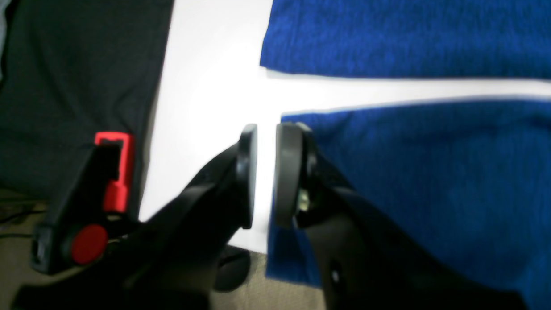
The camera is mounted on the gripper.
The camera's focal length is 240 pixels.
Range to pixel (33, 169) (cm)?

22 centimetres

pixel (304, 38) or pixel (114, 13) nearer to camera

pixel (304, 38)

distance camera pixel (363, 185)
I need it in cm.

15 centimetres

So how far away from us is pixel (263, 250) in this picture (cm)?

16 centimetres

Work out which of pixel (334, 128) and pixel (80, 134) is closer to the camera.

pixel (334, 128)

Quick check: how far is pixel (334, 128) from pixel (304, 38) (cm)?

6 centimetres

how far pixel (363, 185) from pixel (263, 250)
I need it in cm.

8 centimetres

